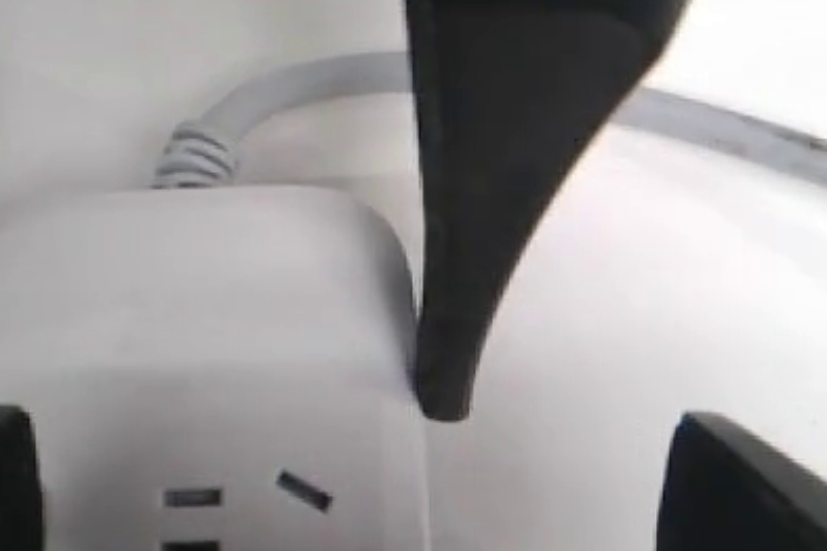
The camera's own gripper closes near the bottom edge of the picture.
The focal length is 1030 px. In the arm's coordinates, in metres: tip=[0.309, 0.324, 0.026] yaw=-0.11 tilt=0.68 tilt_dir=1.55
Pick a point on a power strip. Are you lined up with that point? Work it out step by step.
Power strip: pixel (194, 333)
Where the gripper would land if lowered straight down: (352, 541)
Gap right in the picture ~ -0.022 m
Gap up in the picture ~ 0.027 m
Picture right, in the arm's axes = (cos(yaw), sin(yaw)) = (cos(-0.11), sin(-0.11)) = (0.994, -0.110)
Picture up, in the arm's axes = (-sin(yaw), cos(yaw)) = (0.110, 0.994)
Move = gap right * picture right + gap up * picture up = -0.022 * (0.994, -0.110) + 0.027 * (0.110, 0.994) = (-0.019, 0.029) m
Target = tip + move = (0.309, 0.324) + (-0.019, 0.029) = (0.290, 0.353) m
Distance to move = sqrt((-0.019)**2 + 0.029**2) = 0.035 m
Lined up (within 0.02 m)? 0.035 >= 0.02, so no
